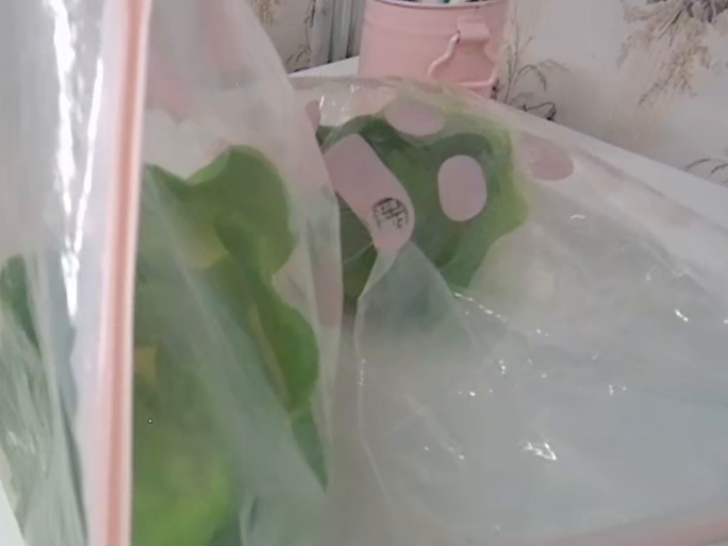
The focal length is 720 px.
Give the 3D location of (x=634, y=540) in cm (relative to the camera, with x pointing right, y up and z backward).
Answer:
(9.6, -9.7, -31.5)

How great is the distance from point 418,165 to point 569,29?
39.5 cm

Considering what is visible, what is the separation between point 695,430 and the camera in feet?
1.225

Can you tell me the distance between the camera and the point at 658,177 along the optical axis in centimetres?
60.6

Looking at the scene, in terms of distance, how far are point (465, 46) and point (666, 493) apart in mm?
283

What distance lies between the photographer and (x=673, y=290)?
0.470m

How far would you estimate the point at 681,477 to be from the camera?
1.141ft

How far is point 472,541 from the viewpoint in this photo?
0.300m

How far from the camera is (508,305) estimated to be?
1.452 ft

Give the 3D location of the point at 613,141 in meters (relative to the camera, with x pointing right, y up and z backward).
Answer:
(0.180, 0.093, -0.683)

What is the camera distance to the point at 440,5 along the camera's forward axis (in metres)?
0.500

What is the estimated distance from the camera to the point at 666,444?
36.3 cm

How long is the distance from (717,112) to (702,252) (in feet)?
0.514

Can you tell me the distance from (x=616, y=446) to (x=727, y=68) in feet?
1.152

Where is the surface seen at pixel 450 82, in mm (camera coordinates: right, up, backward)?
(46, 111, -519)

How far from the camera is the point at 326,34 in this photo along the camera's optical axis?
852mm
